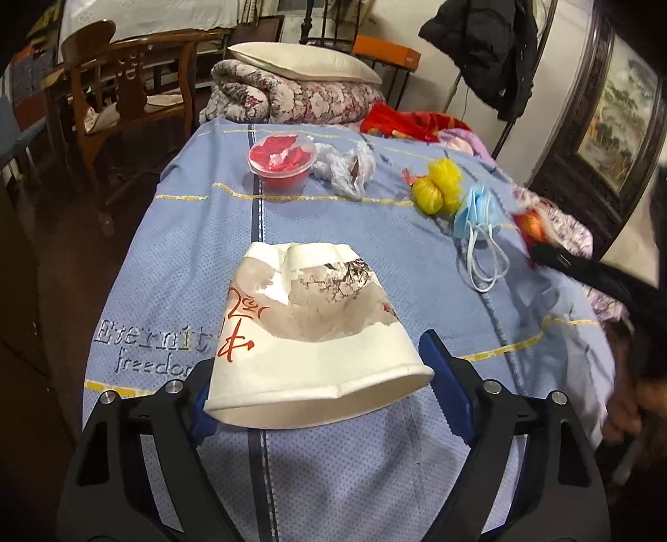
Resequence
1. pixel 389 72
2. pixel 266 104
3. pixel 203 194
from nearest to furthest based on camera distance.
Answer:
1. pixel 203 194
2. pixel 266 104
3. pixel 389 72

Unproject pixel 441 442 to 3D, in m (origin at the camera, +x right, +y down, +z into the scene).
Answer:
(0.055, 0.091, 0.102)

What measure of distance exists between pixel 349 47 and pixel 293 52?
0.729 m

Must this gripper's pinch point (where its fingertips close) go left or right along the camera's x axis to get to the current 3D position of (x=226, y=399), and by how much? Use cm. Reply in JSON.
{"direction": "left", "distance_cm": 3.2}

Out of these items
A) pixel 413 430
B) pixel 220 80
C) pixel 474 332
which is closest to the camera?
pixel 413 430

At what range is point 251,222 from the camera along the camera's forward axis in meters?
0.180

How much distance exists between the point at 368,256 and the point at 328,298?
0.280ft

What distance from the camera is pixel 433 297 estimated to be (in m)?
0.166

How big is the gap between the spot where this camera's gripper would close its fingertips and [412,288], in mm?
68

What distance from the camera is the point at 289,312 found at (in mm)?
95

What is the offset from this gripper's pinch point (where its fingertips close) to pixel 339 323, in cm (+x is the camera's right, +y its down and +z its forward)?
(0.2, -1.4, -3.7)

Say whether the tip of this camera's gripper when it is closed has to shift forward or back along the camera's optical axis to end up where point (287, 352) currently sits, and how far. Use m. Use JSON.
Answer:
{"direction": "back", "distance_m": 0.050}

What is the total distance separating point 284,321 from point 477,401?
73mm

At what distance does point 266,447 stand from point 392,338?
0.074m

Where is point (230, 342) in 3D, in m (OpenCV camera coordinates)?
(-0.036, 0.026, 0.081)

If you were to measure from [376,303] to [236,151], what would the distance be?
23.5cm

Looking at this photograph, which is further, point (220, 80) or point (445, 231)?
point (220, 80)

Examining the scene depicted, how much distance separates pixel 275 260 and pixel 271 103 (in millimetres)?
808

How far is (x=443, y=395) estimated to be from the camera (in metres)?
0.082

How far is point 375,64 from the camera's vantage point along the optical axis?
129.7cm

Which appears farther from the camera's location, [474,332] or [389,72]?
[389,72]

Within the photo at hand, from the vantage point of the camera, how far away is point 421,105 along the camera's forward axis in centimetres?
131.6

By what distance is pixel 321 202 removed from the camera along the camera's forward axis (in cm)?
21.1

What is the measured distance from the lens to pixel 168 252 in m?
0.146

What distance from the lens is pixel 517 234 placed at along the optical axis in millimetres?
262

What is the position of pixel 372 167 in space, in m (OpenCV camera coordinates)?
(0.034, -0.091, 0.221)

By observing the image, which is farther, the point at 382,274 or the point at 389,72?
the point at 389,72
